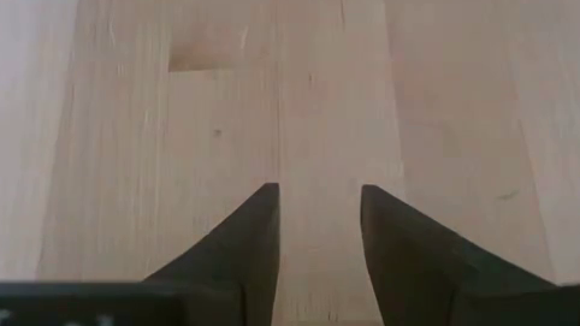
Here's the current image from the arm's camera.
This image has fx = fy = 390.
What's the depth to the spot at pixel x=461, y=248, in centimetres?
The depth is 7 centimetres.

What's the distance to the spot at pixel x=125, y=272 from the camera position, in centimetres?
14 centimetres.

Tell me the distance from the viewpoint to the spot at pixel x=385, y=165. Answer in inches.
About 6 inches from the camera.

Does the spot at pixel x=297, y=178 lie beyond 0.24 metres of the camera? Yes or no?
No.

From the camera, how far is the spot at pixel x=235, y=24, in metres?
I'd estimate 0.17 metres.

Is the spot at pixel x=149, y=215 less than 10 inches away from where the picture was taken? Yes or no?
Yes.

